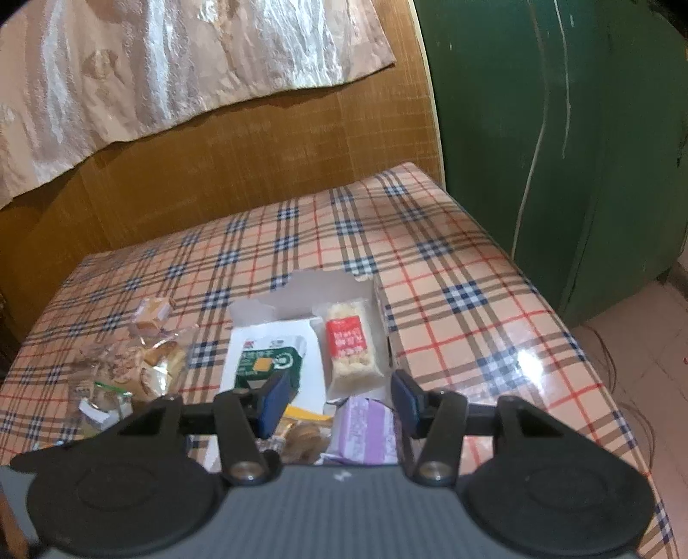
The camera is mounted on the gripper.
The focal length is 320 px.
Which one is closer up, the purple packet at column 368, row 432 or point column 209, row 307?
purple packet at column 368, row 432
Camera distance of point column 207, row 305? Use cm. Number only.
40.3
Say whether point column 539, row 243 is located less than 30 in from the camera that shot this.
yes
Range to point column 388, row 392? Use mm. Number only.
245
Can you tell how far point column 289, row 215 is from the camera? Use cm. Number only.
55.0
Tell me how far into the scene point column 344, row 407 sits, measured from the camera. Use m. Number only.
0.208
